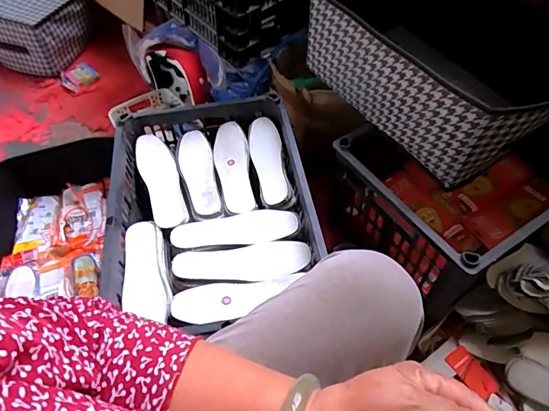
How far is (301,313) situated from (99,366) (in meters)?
0.18

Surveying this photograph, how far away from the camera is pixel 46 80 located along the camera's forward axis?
4.735ft

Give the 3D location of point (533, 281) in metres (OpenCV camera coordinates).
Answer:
(0.424, 0.125, 0.669)

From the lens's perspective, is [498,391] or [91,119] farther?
[91,119]

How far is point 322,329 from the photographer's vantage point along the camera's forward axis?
0.39 m

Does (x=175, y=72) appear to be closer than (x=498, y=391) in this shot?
No

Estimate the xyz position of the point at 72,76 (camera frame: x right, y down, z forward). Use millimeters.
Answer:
(-679, -433, 1374)

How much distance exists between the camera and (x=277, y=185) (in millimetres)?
773

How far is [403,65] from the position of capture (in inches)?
25.19

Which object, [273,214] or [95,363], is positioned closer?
[95,363]

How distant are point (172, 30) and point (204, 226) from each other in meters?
0.64

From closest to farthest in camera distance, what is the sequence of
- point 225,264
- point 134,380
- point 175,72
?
point 134,380
point 225,264
point 175,72

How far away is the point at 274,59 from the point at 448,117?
47.9 cm

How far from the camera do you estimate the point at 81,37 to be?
4.712 ft

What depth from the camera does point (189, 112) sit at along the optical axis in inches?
33.37

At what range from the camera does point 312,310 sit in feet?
1.29

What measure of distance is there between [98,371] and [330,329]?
20.3 centimetres

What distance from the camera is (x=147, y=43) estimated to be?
3.794 ft

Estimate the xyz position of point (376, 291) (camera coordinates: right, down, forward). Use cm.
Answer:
(9.8, 8.3, 39.4)

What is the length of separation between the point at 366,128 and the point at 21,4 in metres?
1.48

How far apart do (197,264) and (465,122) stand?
0.47 m

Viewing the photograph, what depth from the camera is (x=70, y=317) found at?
29.3cm

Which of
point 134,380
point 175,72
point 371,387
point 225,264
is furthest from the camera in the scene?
point 175,72
